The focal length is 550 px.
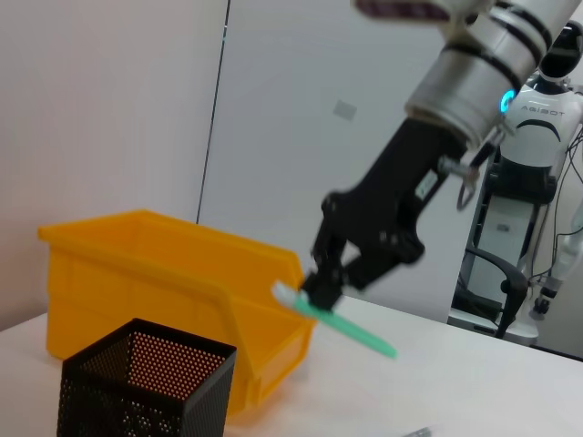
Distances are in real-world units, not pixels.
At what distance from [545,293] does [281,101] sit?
184.2 cm

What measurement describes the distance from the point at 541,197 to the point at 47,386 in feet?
7.135

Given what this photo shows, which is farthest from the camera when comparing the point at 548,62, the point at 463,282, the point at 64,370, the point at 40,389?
the point at 463,282

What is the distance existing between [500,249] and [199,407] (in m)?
2.329

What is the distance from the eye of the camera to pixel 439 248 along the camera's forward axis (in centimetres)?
77.9

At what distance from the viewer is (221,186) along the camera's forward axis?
86.3 cm

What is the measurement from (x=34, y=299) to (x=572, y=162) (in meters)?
2.263

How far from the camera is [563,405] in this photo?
0.581 meters

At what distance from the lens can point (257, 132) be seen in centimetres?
83.1

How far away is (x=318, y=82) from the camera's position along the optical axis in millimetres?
791

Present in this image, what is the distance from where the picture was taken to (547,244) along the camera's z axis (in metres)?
2.396

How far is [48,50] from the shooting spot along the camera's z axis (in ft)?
1.725

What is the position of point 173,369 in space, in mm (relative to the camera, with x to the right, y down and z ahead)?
(-70, 93, 350)

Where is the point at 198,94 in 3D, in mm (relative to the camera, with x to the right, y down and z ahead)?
(-125, -182, 798)

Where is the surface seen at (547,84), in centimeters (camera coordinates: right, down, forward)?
(98.4, -51.5, 210.9)

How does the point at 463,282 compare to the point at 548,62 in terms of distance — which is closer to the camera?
the point at 548,62

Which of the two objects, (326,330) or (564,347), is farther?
(564,347)

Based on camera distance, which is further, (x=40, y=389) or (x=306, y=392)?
(x=306, y=392)

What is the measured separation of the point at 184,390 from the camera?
0.349m

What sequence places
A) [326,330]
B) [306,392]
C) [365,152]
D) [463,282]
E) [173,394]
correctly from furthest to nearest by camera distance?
[463,282] → [365,152] → [326,330] → [306,392] → [173,394]

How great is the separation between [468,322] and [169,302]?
2.124 meters

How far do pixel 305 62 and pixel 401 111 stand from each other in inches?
6.04

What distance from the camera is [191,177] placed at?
839 mm
